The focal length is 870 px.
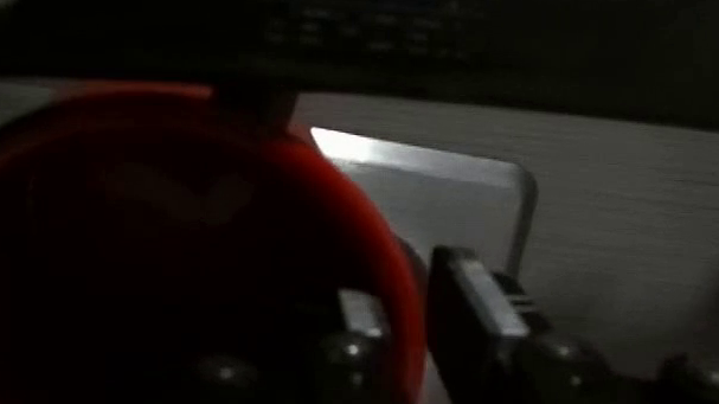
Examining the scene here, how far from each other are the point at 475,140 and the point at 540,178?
20 millimetres

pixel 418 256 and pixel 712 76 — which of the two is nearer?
pixel 712 76

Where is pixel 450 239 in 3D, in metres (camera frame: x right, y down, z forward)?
(0.023, 0.010, 0.232)

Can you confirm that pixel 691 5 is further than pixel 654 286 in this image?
No

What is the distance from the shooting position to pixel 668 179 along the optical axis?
23.4cm

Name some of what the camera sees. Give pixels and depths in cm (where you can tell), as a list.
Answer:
- cup [143, 211]
- black pan handle [368, 8]: 12.5 cm

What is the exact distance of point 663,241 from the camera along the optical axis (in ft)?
0.793

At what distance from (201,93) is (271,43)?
18mm

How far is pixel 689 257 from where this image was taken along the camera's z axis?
0.245 meters

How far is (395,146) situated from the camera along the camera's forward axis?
0.730 feet

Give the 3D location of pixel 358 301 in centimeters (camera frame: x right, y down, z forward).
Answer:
(0.0, 1.7, 15.0)

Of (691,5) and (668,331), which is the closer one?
(691,5)

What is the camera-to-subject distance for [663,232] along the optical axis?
0.789 ft

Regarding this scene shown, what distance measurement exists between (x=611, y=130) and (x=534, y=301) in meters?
0.051

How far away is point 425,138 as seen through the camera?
0.731 feet

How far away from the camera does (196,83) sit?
0.422 ft

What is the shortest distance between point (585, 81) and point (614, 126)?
89mm

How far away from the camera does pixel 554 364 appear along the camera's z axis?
0.129 m
